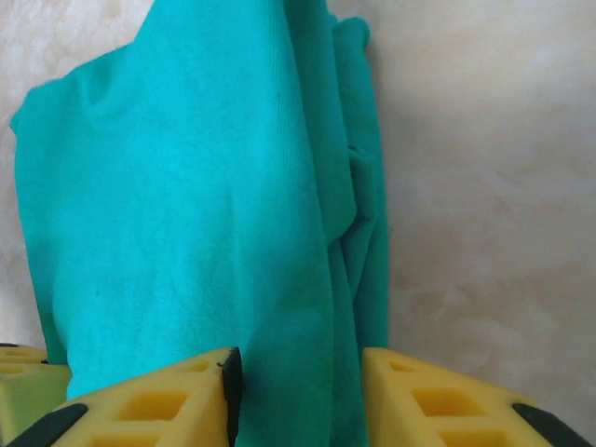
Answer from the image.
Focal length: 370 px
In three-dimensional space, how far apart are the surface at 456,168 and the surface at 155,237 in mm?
Around 97 millimetres
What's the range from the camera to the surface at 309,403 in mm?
Around 86 millimetres
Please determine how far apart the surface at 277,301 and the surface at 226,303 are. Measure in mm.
Around 23 millimetres
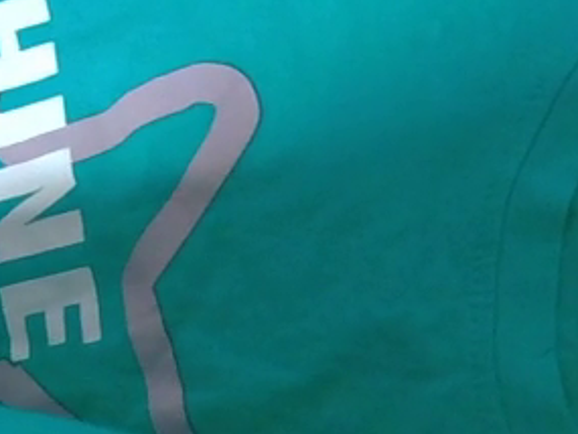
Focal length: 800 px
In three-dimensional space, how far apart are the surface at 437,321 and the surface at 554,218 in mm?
Around 40 millimetres
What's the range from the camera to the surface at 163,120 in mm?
Around 237 millimetres
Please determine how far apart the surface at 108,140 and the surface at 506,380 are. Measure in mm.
Around 133 millimetres
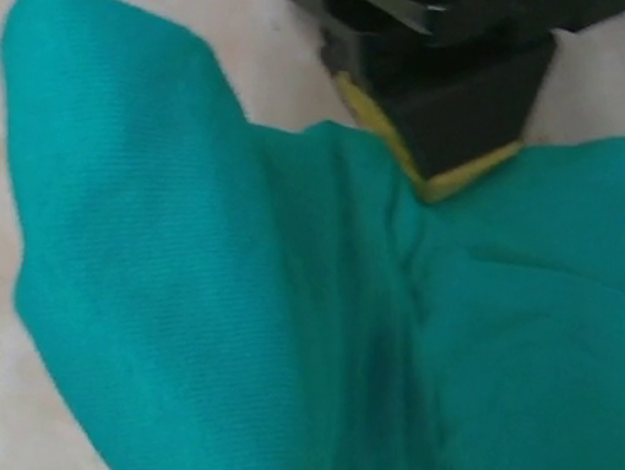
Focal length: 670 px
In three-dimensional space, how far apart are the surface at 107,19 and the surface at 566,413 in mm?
Around 244 millimetres
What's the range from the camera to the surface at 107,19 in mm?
Around 67 millimetres
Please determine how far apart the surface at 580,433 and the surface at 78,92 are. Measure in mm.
Around 250 millimetres
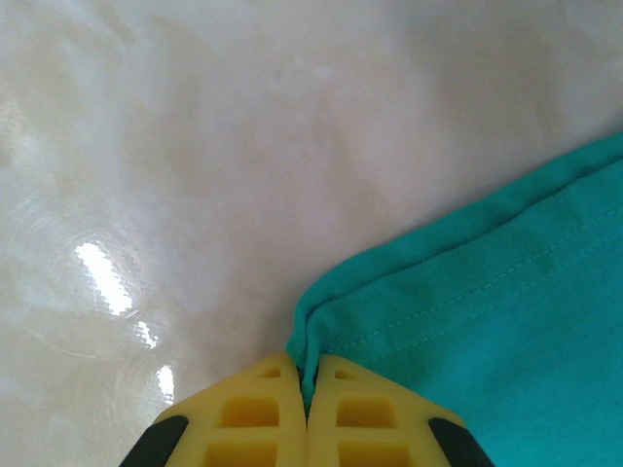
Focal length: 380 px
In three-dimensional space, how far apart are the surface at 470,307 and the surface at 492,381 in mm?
Around 23 millimetres
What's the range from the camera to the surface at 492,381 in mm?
Around 100 millimetres
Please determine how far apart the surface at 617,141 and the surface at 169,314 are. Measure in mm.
Around 116 millimetres
